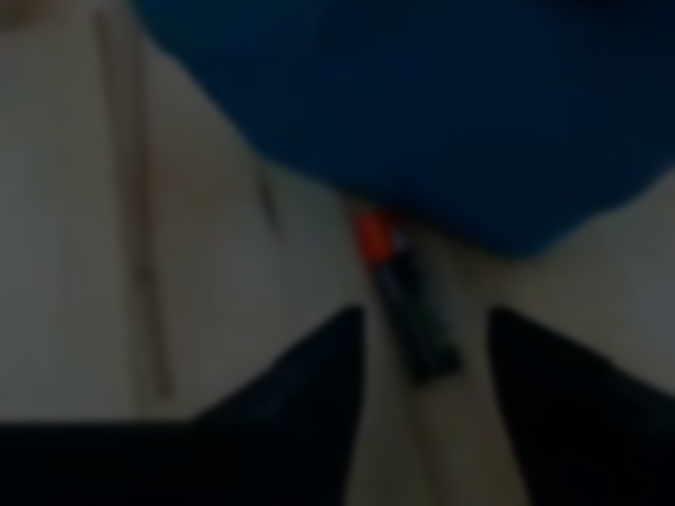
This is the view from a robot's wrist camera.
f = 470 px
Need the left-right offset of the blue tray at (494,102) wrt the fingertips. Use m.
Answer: right: 0.010 m
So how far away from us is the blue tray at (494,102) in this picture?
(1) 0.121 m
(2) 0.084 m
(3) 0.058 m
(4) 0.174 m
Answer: (2) 0.084 m
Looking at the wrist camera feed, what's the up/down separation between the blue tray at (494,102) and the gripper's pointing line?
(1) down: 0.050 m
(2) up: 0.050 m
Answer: (2) up: 0.050 m
